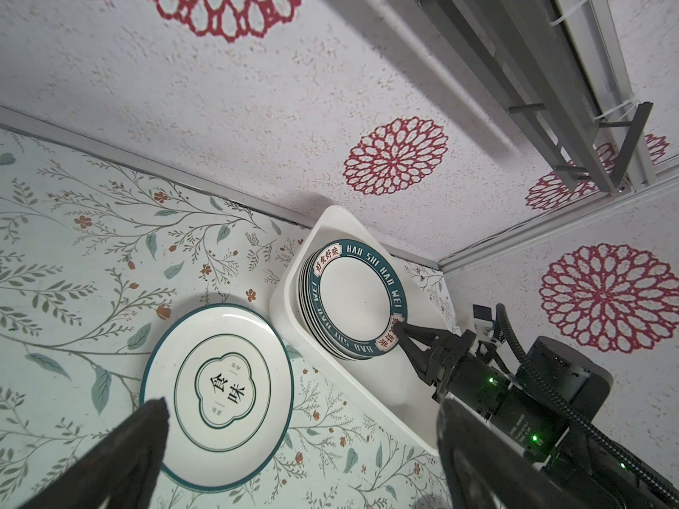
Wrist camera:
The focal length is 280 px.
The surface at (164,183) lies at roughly 365 mm from the camera.
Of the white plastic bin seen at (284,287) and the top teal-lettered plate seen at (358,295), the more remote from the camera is the top teal-lettered plate.
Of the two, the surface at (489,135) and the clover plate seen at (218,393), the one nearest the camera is the clover plate seen at (218,393).
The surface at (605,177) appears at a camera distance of 378 mm.
